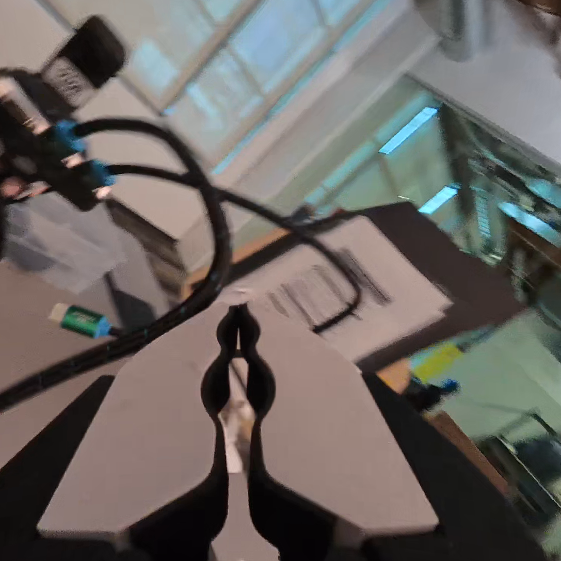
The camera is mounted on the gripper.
what depth is the surface at (510, 540) at
Tell me briefly.
2.4 in or so.
Could you check which is nearer to the camera, the surface at (249, 121) or the surface at (165, 515)? Tell me briefly.
Pretty sure it's the surface at (165, 515).
Is the gap between the camera and the surface at (127, 254) smaller than 20 in? Write 1 for yes and 0 for no.
0
Let me know the depth of the surface at (65, 261). Tell me briefly.
The camera is 23.5 in from the surface at (65, 261).
what depth is the surface at (203, 39) at
Tell me briefly.
About 122.5 in.
How far do you reckon the surface at (203, 39) is from the surface at (165, 515)? Tell me briefly.
About 139.3 in apart.
